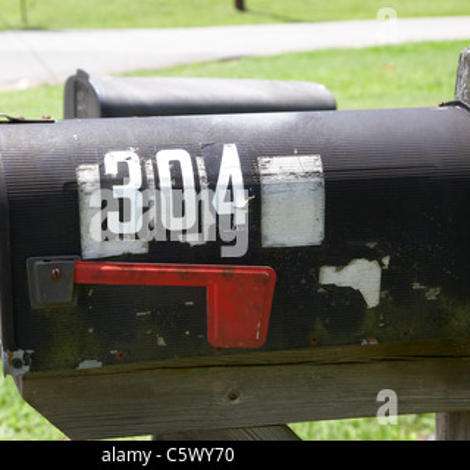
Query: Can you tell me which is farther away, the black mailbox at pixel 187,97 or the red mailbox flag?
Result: the black mailbox
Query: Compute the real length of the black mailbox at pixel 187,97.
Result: 0.39 m
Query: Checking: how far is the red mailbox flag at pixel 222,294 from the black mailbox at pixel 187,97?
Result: 0.64 m
